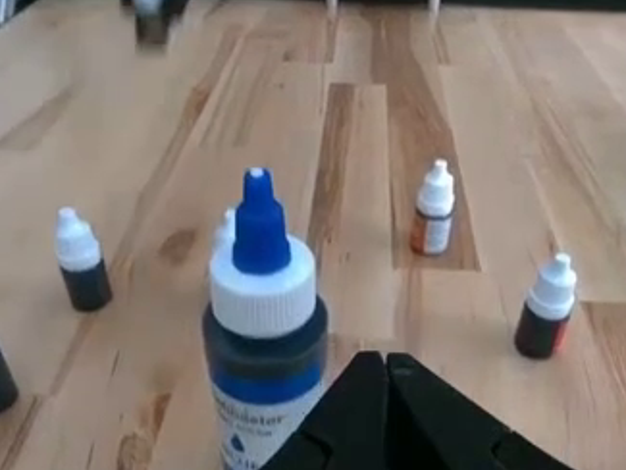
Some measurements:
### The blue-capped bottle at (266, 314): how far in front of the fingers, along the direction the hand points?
About 1.8 inches, forward only.

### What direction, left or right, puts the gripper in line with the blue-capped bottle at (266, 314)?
left

